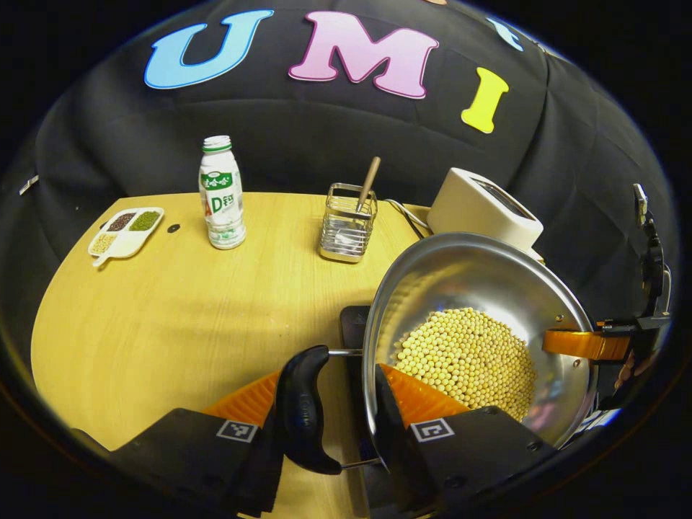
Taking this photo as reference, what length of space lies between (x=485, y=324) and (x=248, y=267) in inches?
13.58

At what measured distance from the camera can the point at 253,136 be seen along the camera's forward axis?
0.48 m

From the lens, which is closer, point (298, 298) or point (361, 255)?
point (298, 298)

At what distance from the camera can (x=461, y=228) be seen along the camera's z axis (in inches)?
15.30

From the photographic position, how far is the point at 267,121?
1.514 feet

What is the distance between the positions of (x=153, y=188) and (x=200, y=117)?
0.870 feet

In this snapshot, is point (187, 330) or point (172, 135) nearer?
point (187, 330)

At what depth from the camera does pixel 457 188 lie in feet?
1.30

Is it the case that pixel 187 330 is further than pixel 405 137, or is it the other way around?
pixel 405 137

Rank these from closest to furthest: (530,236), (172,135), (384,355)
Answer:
1. (384,355)
2. (530,236)
3. (172,135)

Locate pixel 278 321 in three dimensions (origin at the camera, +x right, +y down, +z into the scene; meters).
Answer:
(-0.086, 0.091, 0.278)

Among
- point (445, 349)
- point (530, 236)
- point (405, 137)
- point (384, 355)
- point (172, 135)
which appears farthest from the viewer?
point (405, 137)

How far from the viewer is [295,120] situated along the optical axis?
479 mm

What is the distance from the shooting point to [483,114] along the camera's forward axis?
1.635ft

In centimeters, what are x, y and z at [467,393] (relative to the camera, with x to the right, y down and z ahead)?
(11.6, 14.0, 15.8)

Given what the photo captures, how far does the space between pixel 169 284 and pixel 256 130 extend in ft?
1.52

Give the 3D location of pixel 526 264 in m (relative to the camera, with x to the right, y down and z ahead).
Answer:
(0.221, 0.006, 0.218)

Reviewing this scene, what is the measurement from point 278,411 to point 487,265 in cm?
25.0

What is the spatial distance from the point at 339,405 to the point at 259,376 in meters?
0.10

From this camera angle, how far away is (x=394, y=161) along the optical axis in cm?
60.2

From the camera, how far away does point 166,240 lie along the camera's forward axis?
34.2 centimetres

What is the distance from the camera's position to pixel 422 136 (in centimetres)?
55.5

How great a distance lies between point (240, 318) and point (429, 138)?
2.263ft
